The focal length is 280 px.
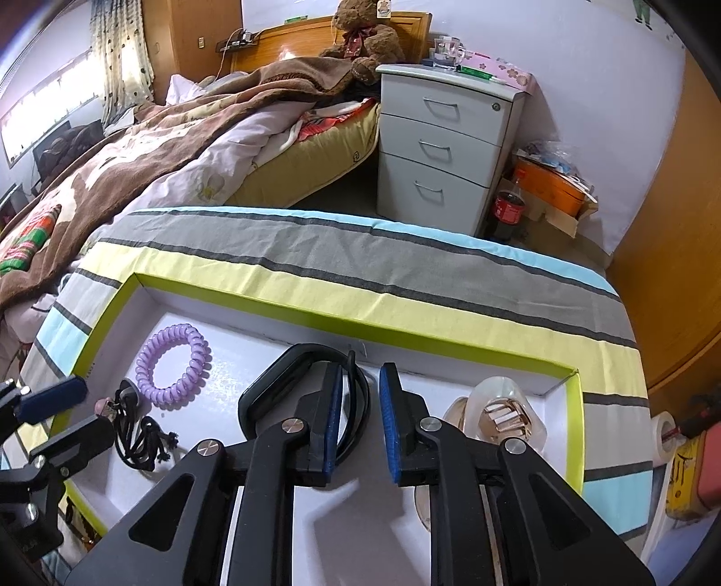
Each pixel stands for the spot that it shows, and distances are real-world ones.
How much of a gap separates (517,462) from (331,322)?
96 millimetres

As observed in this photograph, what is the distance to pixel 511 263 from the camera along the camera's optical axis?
0.193 meters

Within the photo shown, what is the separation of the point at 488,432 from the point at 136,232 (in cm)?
35.0

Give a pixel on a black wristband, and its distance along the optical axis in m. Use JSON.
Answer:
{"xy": [280, 374], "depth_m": 0.122}

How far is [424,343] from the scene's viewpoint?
4.79 inches

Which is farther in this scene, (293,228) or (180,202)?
(180,202)

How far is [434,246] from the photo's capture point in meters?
0.201

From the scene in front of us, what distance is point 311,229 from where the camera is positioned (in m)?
0.211

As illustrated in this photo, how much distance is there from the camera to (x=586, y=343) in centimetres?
14.9

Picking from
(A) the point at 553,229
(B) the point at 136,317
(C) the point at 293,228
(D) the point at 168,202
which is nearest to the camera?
(B) the point at 136,317

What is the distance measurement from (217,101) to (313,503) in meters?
1.134

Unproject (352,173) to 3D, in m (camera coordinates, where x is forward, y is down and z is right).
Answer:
(0.956, -0.482, -0.024)

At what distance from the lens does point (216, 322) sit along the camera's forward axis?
6.05 inches

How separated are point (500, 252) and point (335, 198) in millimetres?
958

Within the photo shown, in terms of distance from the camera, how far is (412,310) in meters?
0.168

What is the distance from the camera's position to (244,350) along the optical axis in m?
0.146

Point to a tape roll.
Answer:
(661, 428)

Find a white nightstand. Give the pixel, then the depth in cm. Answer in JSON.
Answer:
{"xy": [442, 149], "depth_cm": 69.9}

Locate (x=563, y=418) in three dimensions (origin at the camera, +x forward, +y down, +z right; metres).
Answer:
(0.104, 0.059, 0.105)

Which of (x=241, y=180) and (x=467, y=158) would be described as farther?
(x=467, y=158)
